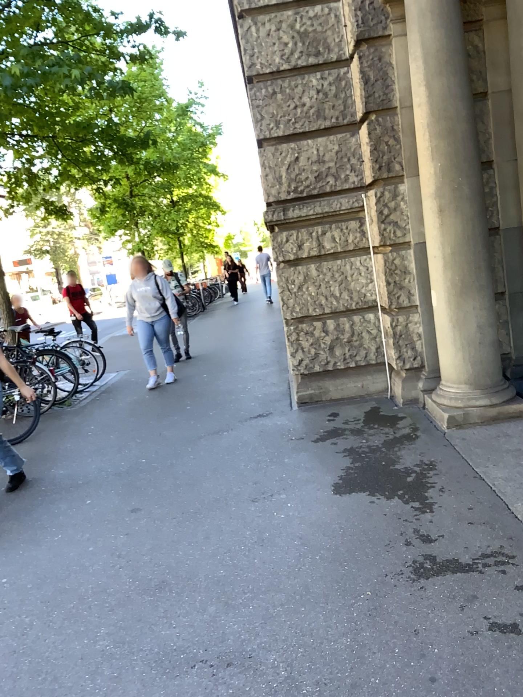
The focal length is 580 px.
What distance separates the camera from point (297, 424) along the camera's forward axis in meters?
4.68

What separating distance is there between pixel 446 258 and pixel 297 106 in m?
1.86

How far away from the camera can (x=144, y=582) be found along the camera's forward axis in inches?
106

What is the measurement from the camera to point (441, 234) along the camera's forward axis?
3979 mm

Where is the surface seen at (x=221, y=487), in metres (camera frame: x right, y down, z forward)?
(-0.26, 0.89, 3.68)

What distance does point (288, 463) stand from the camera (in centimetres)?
391

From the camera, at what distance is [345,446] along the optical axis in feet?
13.3

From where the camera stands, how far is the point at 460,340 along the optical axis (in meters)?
4.09

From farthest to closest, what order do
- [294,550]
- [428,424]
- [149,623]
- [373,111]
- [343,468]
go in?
1. [373,111]
2. [428,424]
3. [343,468]
4. [294,550]
5. [149,623]

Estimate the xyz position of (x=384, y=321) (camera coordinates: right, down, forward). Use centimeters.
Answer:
(100, -21, 481)

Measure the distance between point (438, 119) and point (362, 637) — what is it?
3.16 m

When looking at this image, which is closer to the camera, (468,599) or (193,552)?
(468,599)

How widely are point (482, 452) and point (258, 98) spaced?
3.25m

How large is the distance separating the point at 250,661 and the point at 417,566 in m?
0.82

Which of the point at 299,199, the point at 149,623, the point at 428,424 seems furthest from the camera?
the point at 299,199

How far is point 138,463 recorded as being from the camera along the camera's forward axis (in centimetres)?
434

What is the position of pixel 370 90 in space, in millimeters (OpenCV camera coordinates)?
(824, -1959, 4449)

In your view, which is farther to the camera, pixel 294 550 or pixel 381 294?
pixel 381 294

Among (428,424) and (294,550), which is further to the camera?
(428,424)

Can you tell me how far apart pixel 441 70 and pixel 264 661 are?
3.55 metres

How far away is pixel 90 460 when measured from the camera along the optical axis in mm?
4562

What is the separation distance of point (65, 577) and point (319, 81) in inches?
158

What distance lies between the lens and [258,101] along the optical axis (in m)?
4.78
